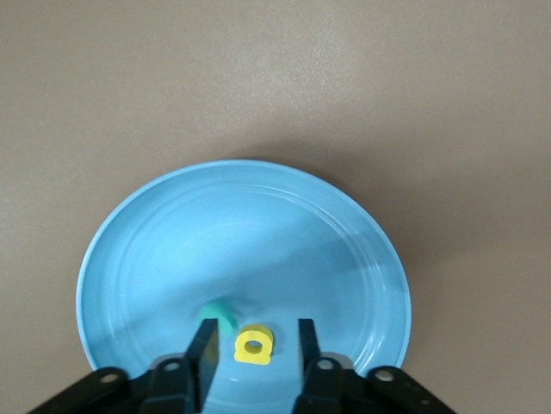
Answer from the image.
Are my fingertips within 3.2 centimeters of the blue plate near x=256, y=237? no
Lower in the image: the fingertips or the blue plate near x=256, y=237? the fingertips
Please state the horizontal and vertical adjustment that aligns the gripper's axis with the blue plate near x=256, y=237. left 0.3 centimeters / up 4.2 centimeters
